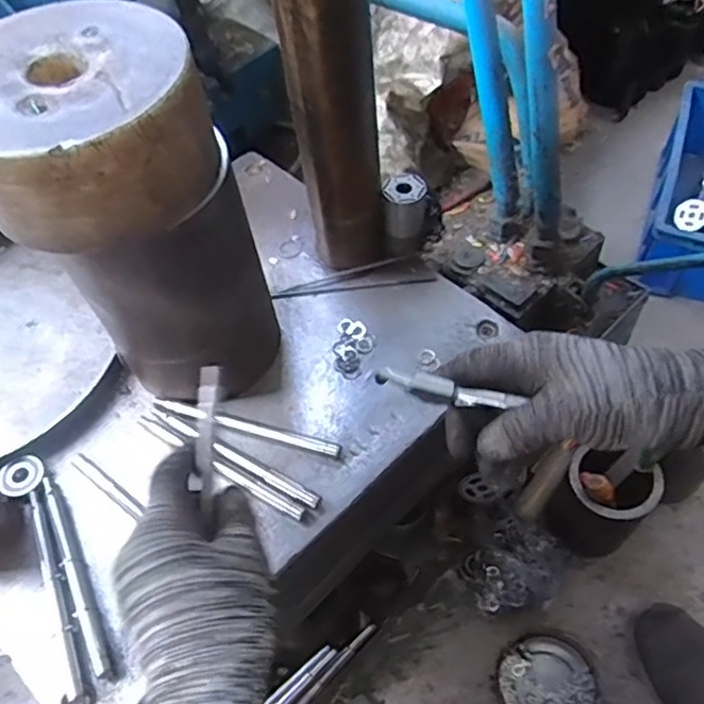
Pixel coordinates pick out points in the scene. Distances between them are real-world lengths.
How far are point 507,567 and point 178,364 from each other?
1.692 ft

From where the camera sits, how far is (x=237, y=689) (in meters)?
0.30

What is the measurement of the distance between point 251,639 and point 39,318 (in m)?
0.40

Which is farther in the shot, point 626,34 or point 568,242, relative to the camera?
point 626,34

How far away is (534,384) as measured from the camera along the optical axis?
0.39 metres

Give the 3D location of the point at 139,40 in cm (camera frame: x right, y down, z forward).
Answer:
(-12.0, -17.5, 39.7)

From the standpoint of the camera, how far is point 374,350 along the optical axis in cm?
56.5

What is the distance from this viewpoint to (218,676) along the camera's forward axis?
30.0cm

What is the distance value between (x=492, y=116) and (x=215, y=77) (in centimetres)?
39.6

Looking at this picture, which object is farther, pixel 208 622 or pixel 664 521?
pixel 664 521

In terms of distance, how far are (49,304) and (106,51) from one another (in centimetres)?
27.4

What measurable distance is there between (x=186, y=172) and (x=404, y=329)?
24.3 centimetres

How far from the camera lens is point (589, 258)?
775 millimetres

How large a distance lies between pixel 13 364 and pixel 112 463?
13.0 cm

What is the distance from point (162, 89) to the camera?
36.8 centimetres

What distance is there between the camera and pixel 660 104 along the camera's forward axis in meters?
1.45

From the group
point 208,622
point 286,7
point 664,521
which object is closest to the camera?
point 208,622

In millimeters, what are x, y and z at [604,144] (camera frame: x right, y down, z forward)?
(536, -434, 1414)

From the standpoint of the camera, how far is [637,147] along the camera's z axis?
1.43 m

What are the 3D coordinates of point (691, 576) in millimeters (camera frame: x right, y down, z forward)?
(464, 307, 845)

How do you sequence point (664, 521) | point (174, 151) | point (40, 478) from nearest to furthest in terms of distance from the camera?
point (174, 151) < point (40, 478) < point (664, 521)

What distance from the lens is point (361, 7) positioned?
0.45 m

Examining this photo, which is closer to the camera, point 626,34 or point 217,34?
point 217,34
